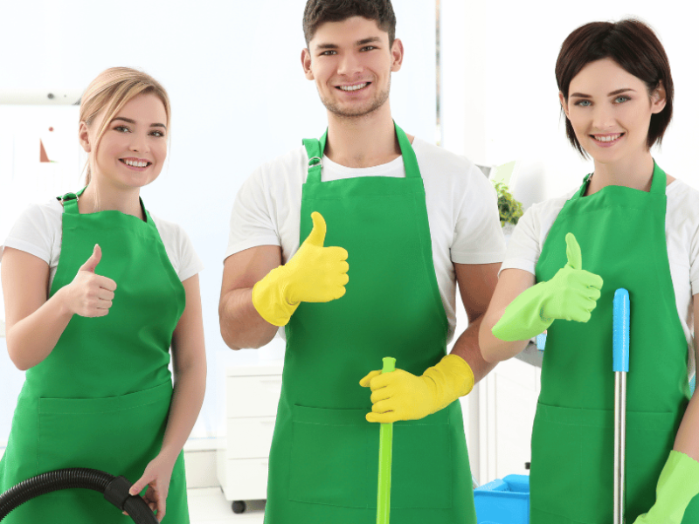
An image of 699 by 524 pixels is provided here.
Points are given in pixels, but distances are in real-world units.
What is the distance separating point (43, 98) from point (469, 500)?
2.93m

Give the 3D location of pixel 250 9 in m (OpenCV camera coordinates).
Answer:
(-0.61, -1.57, 4.02)

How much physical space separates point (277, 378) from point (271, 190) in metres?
2.29

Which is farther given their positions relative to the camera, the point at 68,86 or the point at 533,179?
the point at 68,86

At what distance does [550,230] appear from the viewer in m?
1.24

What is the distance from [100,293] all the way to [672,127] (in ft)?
5.86

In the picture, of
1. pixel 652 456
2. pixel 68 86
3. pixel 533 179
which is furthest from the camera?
pixel 68 86

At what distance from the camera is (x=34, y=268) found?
1382 millimetres

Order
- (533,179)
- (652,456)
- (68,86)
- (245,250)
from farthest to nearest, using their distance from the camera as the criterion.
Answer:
(68,86) → (533,179) → (245,250) → (652,456)

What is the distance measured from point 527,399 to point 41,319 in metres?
2.14

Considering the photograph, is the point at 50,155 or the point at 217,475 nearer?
the point at 50,155

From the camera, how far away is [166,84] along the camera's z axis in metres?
3.92

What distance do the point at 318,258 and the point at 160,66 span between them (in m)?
3.20

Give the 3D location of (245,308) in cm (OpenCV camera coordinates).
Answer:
(-20, 9, 126)

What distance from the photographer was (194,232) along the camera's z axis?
397cm

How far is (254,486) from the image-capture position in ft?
11.5

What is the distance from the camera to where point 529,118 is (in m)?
3.08

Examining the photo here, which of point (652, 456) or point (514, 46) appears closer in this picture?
point (652, 456)

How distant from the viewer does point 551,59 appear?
2.81 m

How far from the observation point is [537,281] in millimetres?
1224

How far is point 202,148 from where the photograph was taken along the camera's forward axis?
13.0 ft

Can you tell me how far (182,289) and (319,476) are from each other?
1.80 ft

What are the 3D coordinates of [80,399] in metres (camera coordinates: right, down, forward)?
(-0.57, 0.29, 1.38)
